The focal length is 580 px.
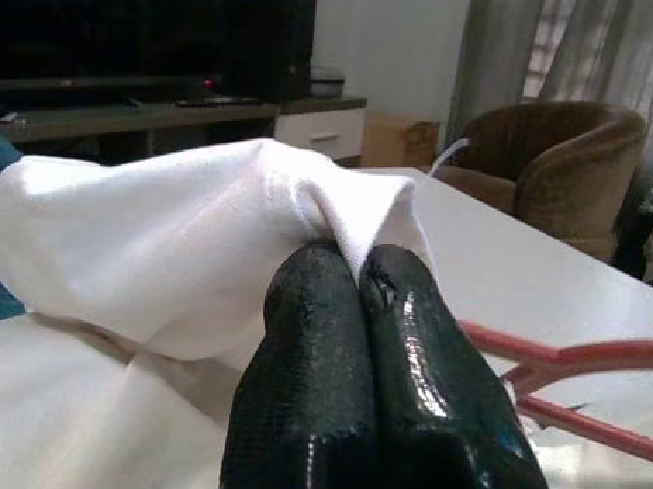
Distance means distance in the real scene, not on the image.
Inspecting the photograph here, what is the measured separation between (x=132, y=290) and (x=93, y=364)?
3.4cm

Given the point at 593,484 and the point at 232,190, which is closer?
the point at 232,190

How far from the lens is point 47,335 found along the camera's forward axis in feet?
0.487

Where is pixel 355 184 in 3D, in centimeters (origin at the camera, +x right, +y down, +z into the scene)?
(0.5, -1.0, 9.6)

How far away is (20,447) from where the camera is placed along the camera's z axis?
12.9cm

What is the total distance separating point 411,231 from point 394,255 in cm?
1.9

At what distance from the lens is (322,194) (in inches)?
3.64

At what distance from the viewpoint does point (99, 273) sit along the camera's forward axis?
128mm

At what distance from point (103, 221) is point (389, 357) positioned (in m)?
0.084

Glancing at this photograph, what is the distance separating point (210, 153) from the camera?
0.109m

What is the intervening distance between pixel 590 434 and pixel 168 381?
0.402ft

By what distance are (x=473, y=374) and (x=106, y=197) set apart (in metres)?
0.091

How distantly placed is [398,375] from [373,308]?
1.2 centimetres

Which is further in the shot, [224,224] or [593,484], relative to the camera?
[593,484]

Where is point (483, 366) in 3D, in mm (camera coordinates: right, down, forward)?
(18, 14, 67)

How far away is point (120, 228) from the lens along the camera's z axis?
12.2 cm

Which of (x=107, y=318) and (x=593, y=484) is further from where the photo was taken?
(x=593, y=484)

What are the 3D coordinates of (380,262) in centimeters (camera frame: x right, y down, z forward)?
(0.8, 0.3, 8.0)

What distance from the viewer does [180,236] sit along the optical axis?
0.360 ft

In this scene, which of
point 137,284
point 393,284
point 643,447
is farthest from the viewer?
point 643,447

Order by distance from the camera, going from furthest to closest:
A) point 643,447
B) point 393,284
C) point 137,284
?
point 643,447
point 137,284
point 393,284

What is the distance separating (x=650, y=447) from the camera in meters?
0.167

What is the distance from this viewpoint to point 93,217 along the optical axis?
0.126 m
